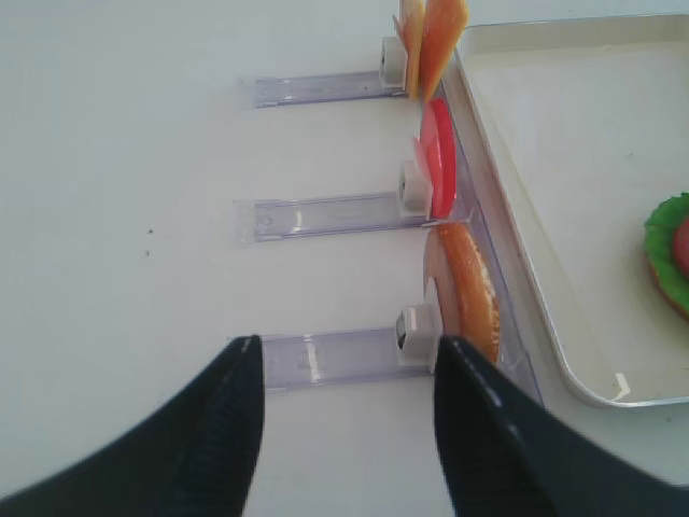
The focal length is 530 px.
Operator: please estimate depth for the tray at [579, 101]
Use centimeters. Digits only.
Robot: 27.9
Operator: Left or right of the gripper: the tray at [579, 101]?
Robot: right
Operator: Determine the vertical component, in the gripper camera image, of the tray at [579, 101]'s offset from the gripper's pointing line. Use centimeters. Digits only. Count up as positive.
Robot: 3.3
